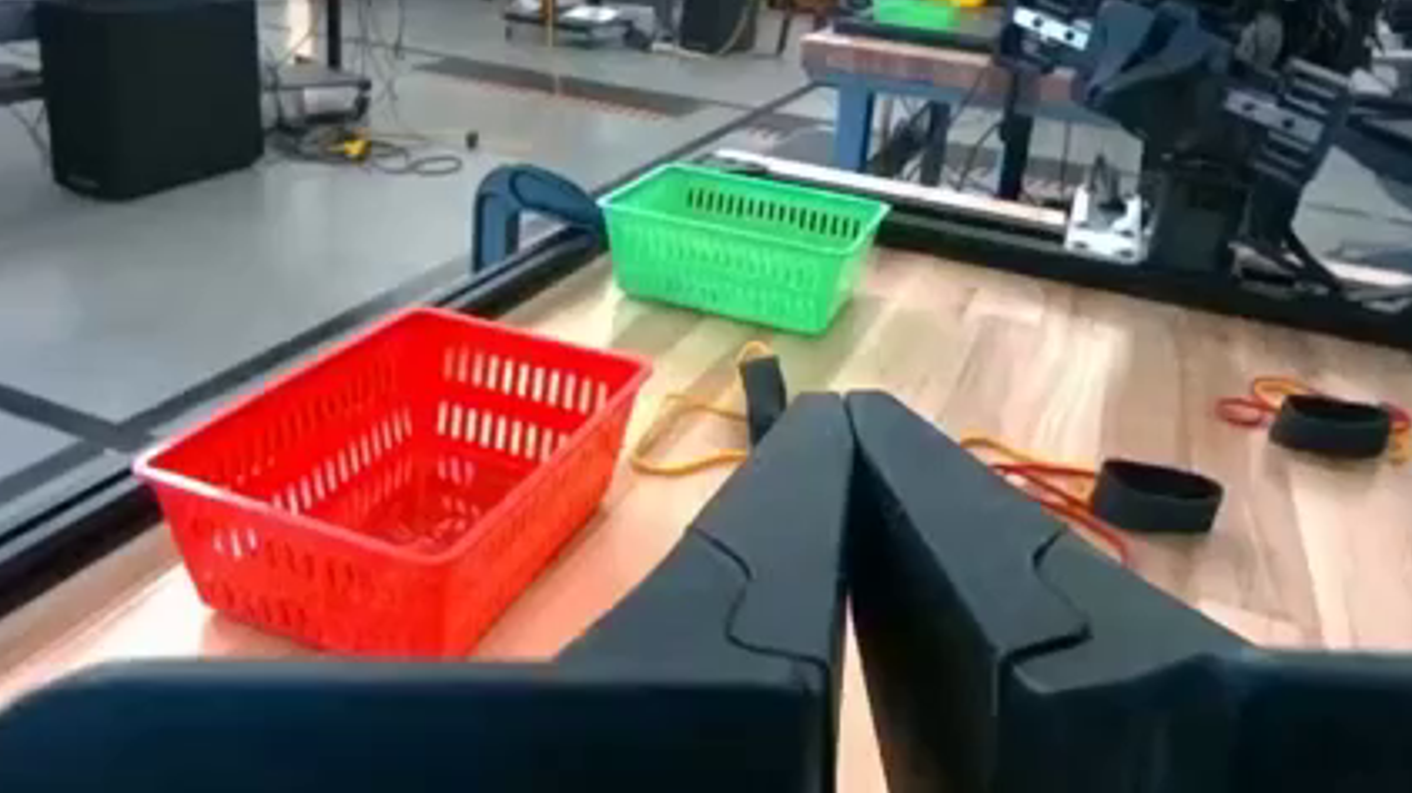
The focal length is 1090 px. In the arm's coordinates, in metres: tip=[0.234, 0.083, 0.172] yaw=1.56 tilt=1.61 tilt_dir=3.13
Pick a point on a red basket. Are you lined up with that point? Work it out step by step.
Red basket: pixel (379, 496)
Going straight down, the gripper lands: below the image
Gap right in the image ≈ -0.144 m
Gap up in the image ≈ 0.275 m
Image right, in the arm's axes = (cos(yaw), sin(yaw)) = (cos(1.56), sin(1.56)) = (0.011, 1.000)
Image up, in the arm's axes = (-sin(yaw), cos(yaw)) = (-1.000, 0.011)
Move = gap right · image right + gap up · image up = -0.144 · (0.011, 1.000) + 0.275 · (-1.000, 0.011) = (-0.277, -0.141) m
New position = tip + move = (0.234, 0.083) + (-0.277, -0.141) = (-0.043, -0.058) m
Length of the move = √((-0.277)² + (-0.141)²) = 0.311 m
Lined up (within 0.02 m)? 0.311 ≥ 0.02, so no
